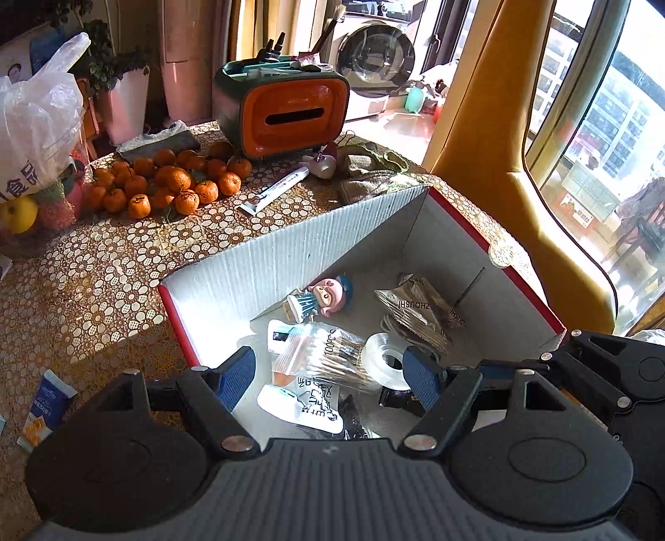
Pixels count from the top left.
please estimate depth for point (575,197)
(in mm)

1530 mm

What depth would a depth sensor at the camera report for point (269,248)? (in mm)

241 mm

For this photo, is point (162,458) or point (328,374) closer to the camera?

point (162,458)

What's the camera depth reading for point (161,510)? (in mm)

35 mm

